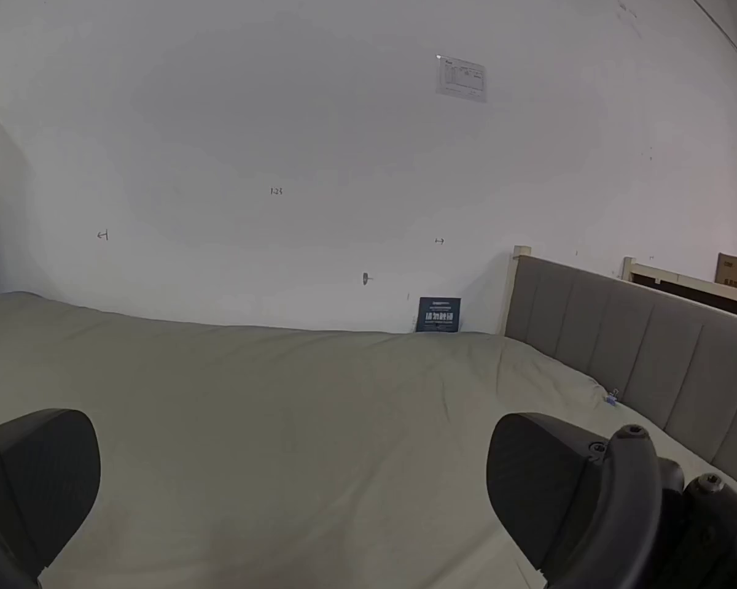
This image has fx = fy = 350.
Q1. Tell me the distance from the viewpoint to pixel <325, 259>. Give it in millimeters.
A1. 1205 mm.

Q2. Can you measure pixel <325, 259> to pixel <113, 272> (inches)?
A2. 31.0 in.

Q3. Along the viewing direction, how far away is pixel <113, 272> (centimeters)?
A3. 102.9 cm.

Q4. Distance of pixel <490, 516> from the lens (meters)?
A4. 0.463 m.

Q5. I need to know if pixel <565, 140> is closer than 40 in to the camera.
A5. No.

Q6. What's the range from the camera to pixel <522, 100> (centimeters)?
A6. 124.2 cm.

